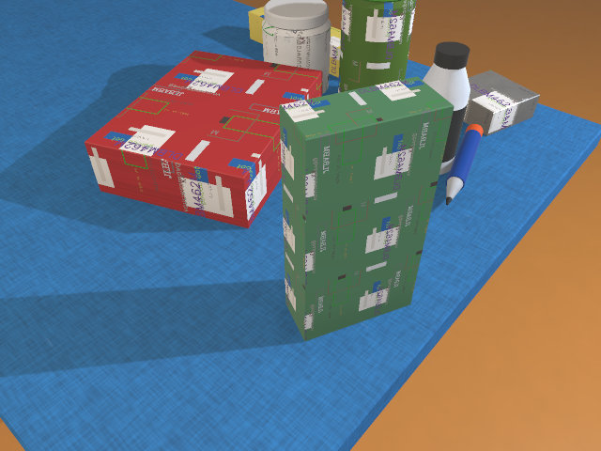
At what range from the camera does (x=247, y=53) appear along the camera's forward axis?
74.9cm

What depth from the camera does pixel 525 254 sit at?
1.627 metres

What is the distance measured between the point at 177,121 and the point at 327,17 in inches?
8.88

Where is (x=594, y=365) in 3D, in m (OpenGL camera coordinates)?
(0.754, -0.357, -1.334)

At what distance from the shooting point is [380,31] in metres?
0.541

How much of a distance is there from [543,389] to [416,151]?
3.943 feet

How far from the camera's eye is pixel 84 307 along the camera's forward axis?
16.04 inches

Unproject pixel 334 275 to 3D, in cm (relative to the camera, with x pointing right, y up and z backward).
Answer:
(2.3, -3.3, -34.6)

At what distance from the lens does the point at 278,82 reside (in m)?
0.559

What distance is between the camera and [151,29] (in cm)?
81.2

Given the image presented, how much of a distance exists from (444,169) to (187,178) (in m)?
0.258

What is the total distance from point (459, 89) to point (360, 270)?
22.1 centimetres

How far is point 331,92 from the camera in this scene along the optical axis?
2.172 feet

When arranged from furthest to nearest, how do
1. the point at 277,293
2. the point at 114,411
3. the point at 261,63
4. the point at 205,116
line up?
1. the point at 261,63
2. the point at 205,116
3. the point at 277,293
4. the point at 114,411

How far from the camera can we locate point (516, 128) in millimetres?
599

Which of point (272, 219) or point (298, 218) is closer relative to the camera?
point (298, 218)

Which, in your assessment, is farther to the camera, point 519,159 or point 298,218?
point 519,159
